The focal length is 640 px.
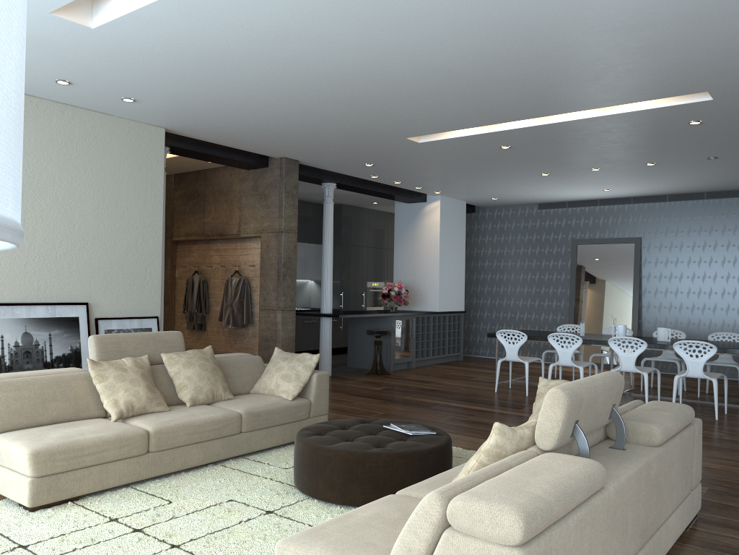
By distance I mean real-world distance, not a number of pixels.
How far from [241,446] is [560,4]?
12.2 feet

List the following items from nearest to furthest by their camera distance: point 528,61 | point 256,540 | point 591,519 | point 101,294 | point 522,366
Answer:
point 591,519 < point 256,540 < point 528,61 < point 101,294 < point 522,366

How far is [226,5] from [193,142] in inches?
152

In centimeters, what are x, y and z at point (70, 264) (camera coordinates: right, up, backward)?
(-282, 13, -603)

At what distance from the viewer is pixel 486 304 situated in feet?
41.8

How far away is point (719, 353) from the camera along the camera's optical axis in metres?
7.32

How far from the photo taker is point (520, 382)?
30.5 ft

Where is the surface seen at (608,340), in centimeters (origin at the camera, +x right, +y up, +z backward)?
(297, -79, -798)

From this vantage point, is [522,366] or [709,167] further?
[522,366]

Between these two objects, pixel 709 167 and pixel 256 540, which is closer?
pixel 256 540

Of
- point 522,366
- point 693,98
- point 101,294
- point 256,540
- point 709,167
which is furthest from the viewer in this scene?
point 522,366

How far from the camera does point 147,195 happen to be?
6.68 metres

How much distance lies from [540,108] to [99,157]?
4.24 m

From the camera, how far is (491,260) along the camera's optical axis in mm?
12698

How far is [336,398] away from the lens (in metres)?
7.67

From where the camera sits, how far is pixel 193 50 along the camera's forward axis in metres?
4.58

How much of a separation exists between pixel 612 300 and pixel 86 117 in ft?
28.8

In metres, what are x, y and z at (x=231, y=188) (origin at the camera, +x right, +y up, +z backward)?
(-1.92, 1.24, -8.88)

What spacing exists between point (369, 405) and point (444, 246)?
4.84 meters

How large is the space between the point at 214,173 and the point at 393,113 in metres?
3.87

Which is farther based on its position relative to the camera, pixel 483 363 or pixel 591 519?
pixel 483 363

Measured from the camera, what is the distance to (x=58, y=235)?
595cm

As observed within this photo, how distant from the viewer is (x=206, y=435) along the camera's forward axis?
4.57 m
